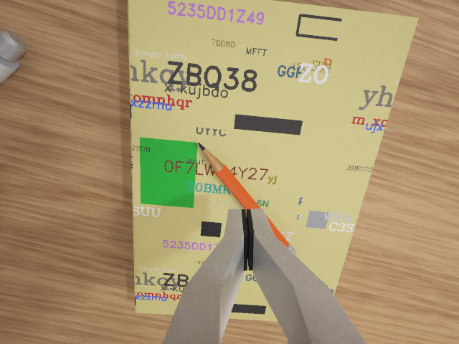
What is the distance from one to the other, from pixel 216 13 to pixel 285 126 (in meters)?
0.074

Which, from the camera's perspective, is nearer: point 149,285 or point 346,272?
point 149,285

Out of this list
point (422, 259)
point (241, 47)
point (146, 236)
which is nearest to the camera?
point (241, 47)

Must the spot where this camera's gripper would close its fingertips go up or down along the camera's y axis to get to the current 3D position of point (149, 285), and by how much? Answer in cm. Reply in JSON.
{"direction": "down", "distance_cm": 5.9}

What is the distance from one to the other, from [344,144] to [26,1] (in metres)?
0.207

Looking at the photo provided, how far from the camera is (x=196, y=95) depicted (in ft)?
0.568

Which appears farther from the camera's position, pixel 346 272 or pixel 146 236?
pixel 346 272

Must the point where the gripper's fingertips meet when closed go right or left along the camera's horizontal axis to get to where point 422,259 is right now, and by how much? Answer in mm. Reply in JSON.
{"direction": "right", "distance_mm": 153}

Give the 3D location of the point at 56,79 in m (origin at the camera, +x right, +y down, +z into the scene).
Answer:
(-0.111, -0.059, 0.190)

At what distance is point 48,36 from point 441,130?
0.863 feet

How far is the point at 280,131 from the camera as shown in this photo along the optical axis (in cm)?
18.2

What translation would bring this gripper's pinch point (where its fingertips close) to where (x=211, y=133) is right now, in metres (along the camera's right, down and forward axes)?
(-0.019, -0.051, 0.032)

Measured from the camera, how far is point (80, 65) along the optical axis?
7.36 inches

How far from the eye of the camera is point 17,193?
0.220 metres

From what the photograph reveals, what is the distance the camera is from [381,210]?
0.230 metres

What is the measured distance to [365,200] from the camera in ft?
0.743

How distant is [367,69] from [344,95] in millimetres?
18

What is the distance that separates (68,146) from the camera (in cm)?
20.7

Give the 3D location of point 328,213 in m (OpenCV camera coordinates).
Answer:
(0.068, 0.028, 0.205)

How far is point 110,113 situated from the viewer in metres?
0.199

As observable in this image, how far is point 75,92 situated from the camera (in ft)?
0.634

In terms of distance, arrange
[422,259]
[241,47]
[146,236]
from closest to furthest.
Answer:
1. [241,47]
2. [146,236]
3. [422,259]

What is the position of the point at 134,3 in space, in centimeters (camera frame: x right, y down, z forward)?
(-5.0, -8.8, 15.5)

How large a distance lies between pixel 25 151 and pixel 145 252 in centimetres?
10.9

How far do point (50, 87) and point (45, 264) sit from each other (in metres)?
0.145

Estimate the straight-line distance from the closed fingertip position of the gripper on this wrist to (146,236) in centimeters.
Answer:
9.1

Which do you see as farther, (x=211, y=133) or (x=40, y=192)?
(x=40, y=192)
